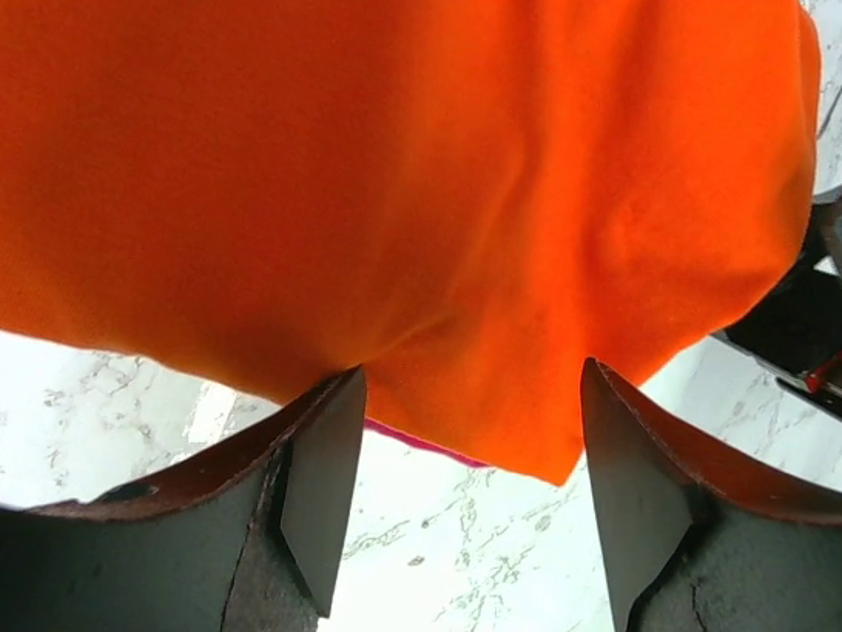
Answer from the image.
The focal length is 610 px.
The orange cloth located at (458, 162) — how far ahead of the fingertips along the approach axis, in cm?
2.9
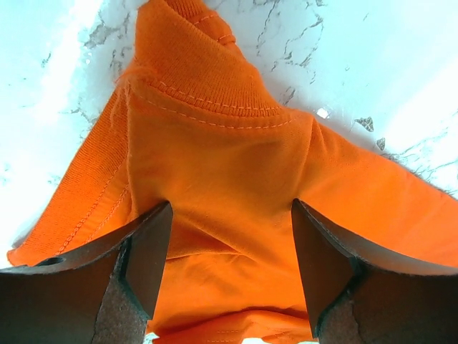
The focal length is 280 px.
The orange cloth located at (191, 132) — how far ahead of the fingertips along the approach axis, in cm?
0.5
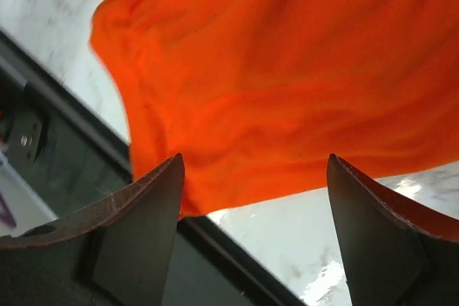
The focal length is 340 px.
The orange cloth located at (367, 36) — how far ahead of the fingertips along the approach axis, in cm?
7.4
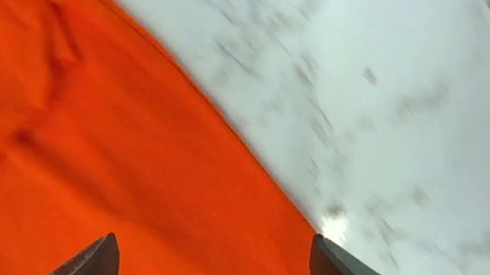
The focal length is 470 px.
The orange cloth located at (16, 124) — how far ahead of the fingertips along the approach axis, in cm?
14.6
